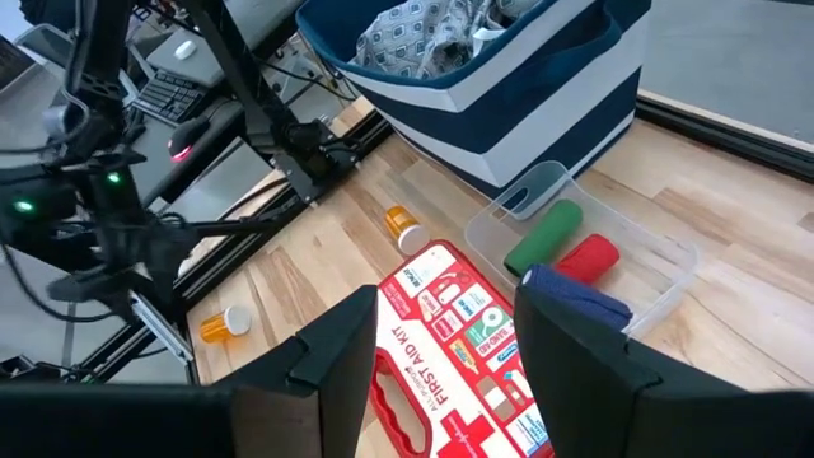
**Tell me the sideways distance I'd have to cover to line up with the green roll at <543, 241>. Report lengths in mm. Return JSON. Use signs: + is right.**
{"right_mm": 144}

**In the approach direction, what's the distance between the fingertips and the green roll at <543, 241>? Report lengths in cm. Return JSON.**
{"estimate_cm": 34.0}

